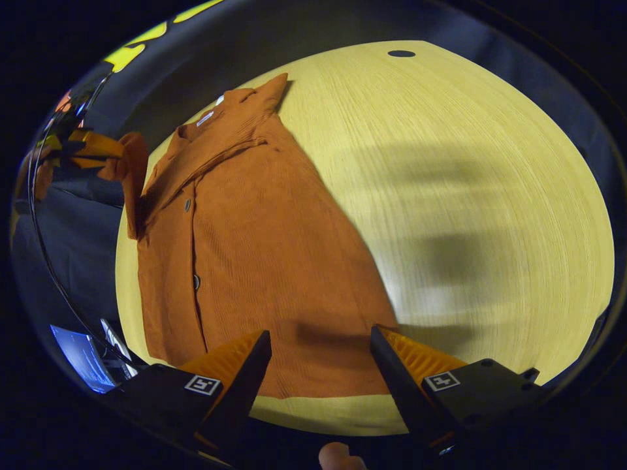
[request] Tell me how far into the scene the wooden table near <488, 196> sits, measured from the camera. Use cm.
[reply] Its depth is about 13 cm.
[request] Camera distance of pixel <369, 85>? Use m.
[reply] That's 0.22 m.
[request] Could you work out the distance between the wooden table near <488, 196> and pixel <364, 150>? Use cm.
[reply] Somewhere around 13 cm.
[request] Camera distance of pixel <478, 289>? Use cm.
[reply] Estimated at 12 cm.
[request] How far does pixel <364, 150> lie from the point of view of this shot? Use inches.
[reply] It's roughly 7 in from the lens.
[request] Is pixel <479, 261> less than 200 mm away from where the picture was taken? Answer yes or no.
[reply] yes
